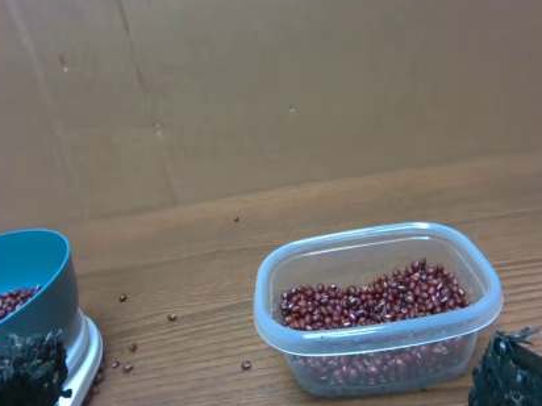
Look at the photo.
The estimated depth of pixel [363, 243] from the camera is 34.5 centimeters.
Looking at pixel [441, 250] and pixel [86, 7], the one further back is pixel [86, 7].
Of pixel [142, 361] and pixel [508, 157], the more remote from the camera is pixel [508, 157].
Pixel [51, 22] has a depth from the camera of 54.6 centimeters.
Pixel [480, 51] sits 55.6 centimeters from the camera.
